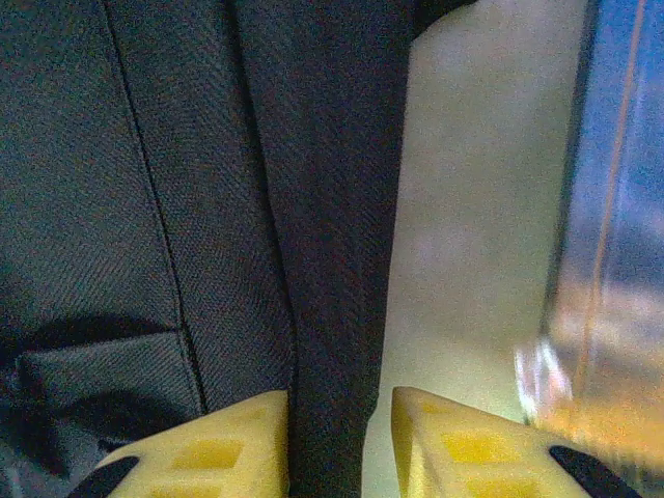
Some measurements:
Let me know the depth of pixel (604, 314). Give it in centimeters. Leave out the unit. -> 8.8
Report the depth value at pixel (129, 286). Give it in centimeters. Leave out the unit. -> 13.8
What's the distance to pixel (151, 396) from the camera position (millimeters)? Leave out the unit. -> 140
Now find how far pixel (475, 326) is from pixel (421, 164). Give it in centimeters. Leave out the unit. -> 4.5
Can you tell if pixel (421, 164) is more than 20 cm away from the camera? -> Nope.
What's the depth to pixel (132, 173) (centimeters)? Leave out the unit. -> 13.2
